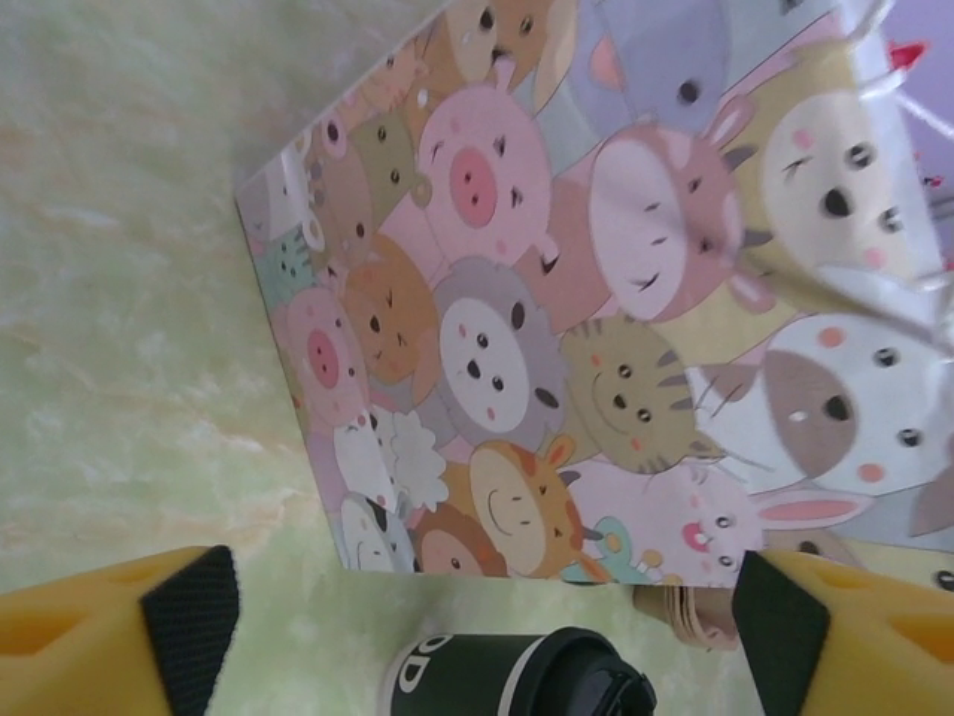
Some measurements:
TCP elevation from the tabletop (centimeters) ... 21.5
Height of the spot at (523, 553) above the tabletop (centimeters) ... 12.8
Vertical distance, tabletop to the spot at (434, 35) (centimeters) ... 15.9
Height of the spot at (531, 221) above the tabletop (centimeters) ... 17.7
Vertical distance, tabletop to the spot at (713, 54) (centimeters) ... 24.3
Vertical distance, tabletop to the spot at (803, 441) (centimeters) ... 23.7
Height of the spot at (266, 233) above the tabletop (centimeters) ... 2.1
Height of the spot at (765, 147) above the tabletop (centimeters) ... 24.8
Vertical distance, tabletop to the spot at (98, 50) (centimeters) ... 0.0
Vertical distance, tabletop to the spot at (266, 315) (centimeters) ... 0.0
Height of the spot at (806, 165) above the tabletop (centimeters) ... 25.5
